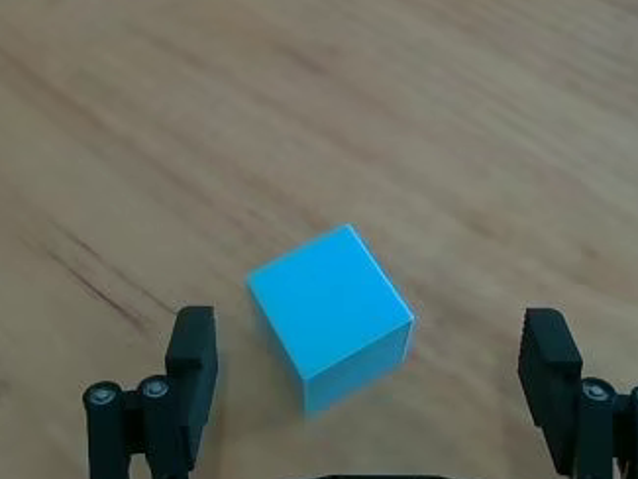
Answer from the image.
Tell me how far into the scene the loose blue block at pixel <332, 319> sits, measured from the camera. around 18.0 cm
Check whether the width of the loose blue block at pixel <332, 319> is under 1 cm. Return a boolean. false
